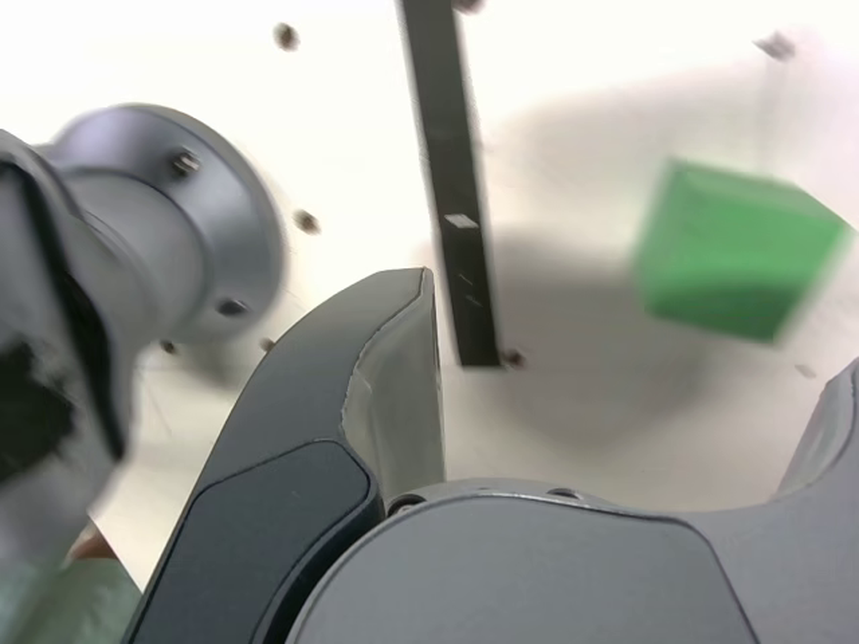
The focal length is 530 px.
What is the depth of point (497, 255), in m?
0.203
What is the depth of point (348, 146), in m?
0.193
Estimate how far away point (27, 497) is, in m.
0.141
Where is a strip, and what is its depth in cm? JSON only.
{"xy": [450, 175], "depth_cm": 19.1}
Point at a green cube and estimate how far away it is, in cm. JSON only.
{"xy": [730, 250], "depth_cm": 14.5}
